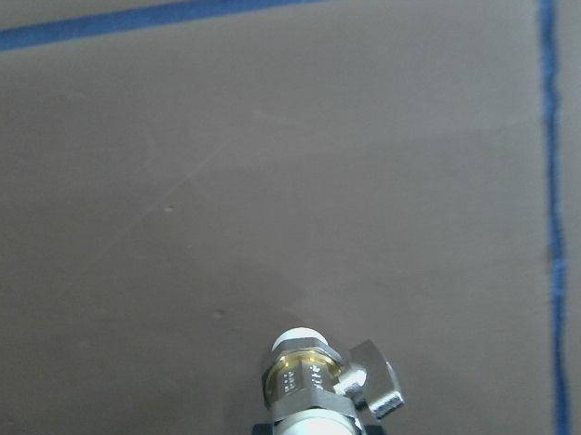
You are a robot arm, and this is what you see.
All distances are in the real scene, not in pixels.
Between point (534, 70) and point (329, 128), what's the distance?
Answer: 4.9 inches.
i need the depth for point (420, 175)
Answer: 10.0 inches.
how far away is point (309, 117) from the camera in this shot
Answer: 9.7 inches.
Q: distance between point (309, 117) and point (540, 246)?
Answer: 6.3 inches.
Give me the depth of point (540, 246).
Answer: 10.4 inches.
